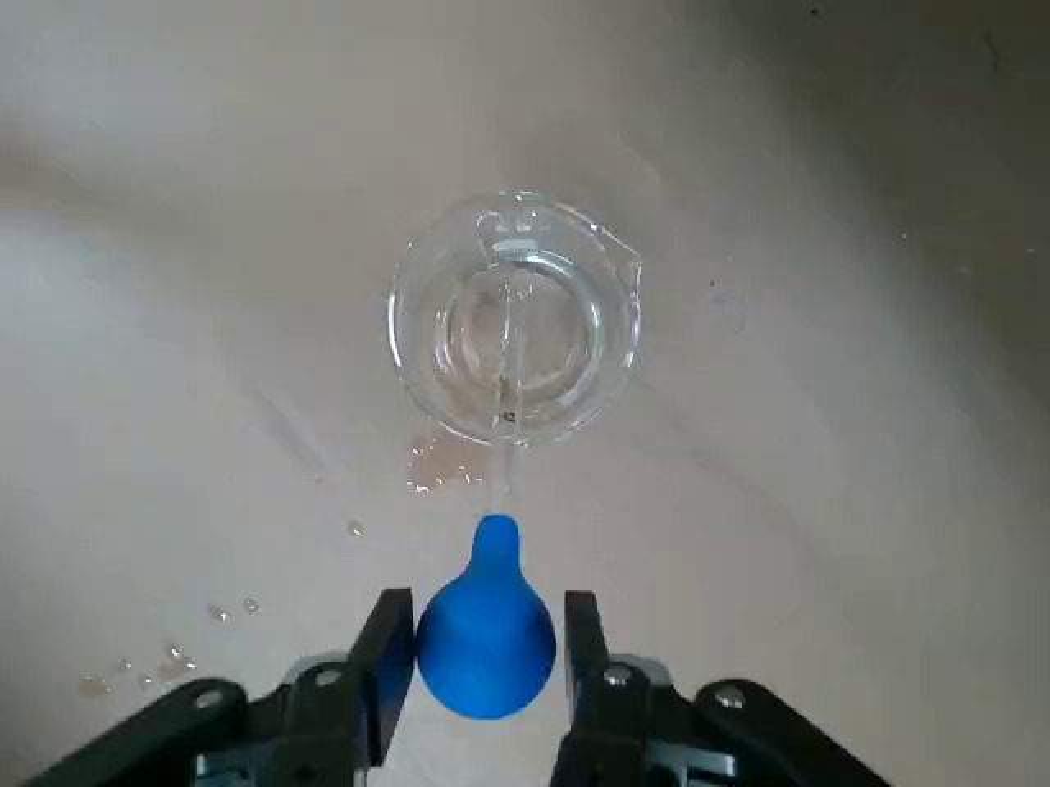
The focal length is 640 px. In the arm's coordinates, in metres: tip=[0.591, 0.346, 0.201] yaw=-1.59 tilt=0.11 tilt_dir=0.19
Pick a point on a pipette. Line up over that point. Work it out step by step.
Pipette: pixel (488, 615)
Spot straight below the gripper: (492, 618)
Offset right in the picture ≈ 0.000 m
Offset up in the picture ≈ 0.003 m
Picture right, in the arm's axes = (cos(yaw), sin(yaw)) = (cos(-1.59), sin(-1.59)) = (-0.019, -1.000)
Picture up, in the arm's axes = (-sin(yaw), cos(yaw)) = (1.000, -0.019)
Move = offset right * picture right + offset up * picture up = 0.000 * (-0.019, -1.000) + 0.003 * (1.000, -0.019) = (0.003, 0.000) m
Goal = tip + move = (0.591, 0.346) + (0.003, 0.000) = (0.594, 0.346) m
Distance to move = sqrt(0.003^2 + 0.000^2) = 0.003 m
Lined up before the move (within 0.02 m)? 0.003 < 0.02, so yes
